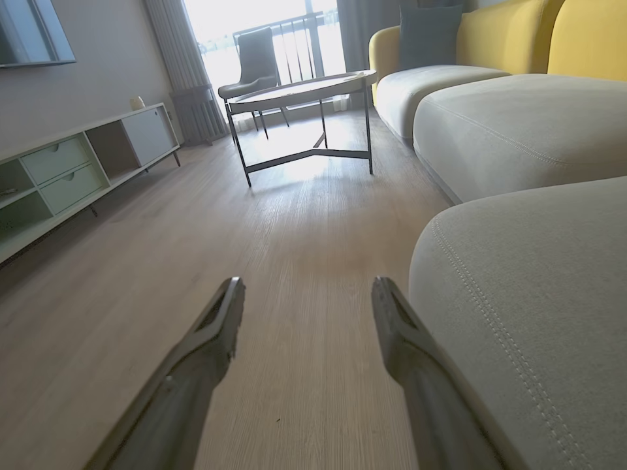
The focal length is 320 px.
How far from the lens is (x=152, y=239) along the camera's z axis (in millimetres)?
1434

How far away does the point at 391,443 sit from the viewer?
522mm

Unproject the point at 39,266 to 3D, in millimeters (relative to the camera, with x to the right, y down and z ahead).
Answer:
(-1277, 145, 1443)

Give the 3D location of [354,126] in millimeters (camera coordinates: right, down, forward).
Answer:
(310, -815, 2406)

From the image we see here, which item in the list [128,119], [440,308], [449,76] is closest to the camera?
[440,308]

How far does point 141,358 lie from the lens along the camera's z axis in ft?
2.639

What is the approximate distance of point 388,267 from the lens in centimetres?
91.9

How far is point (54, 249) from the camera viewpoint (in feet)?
5.166

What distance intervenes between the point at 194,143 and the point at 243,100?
6.008 ft

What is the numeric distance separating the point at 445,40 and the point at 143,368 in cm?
257.9

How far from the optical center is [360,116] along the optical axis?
2.652 metres

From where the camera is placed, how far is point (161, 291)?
105.1cm

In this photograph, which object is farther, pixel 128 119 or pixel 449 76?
pixel 128 119

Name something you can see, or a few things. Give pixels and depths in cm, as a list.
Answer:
- chair [254, 59]: 294.8 cm
- low TV cabinet [31, 177]: 135.8 cm
- metal-legged coffee table [306, 91]: 141.6 cm

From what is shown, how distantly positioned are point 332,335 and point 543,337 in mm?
528

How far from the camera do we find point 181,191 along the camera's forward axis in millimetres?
1942

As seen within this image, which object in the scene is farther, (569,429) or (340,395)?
(340,395)

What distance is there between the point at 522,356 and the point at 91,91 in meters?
2.977
